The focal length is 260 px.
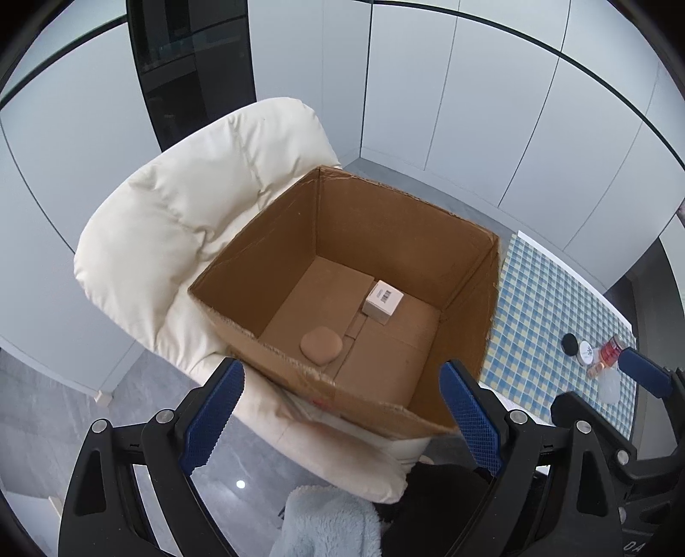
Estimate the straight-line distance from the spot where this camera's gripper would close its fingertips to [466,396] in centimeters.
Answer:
6.6

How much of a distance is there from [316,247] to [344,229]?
97mm

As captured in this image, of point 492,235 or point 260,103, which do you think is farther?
point 260,103

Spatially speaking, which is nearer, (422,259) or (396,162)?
(422,259)

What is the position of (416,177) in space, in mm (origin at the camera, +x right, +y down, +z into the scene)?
(448, -673, 1421)

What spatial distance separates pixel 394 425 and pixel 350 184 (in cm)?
33.4

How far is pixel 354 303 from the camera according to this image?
0.493m

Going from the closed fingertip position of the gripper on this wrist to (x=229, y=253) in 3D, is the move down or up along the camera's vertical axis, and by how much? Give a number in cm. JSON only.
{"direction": "up", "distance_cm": 7.8}

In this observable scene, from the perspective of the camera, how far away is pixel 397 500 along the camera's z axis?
251 millimetres

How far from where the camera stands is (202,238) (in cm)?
37.4

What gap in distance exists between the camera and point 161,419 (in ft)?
0.206

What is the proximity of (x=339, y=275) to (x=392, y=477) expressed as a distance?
0.377 metres

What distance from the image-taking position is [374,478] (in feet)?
0.834

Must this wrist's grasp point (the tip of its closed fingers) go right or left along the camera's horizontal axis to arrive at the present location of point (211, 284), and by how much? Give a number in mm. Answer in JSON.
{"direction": "left", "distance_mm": 147}

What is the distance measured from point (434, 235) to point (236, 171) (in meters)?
0.336

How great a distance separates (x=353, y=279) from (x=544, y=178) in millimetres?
1175

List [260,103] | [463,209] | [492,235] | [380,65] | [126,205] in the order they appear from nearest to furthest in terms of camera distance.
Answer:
1. [126,205]
2. [492,235]
3. [260,103]
4. [380,65]
5. [463,209]

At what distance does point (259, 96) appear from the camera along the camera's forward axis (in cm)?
70.5

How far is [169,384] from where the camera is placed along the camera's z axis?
30.68 inches

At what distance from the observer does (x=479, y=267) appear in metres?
0.367

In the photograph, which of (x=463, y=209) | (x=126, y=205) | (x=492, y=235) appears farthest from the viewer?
(x=463, y=209)

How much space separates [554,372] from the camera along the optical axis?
38.6 centimetres

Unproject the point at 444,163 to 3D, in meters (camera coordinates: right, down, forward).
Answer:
(0.565, -0.698, 1.244)

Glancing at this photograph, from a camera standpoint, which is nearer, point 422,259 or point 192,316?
point 192,316

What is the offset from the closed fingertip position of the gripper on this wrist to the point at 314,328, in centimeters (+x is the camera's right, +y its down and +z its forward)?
(-4.7, 3.1, 33.5)

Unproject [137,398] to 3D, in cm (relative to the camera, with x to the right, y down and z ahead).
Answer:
(-78.6, 41.3, 73.0)

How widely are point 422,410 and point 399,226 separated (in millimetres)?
278
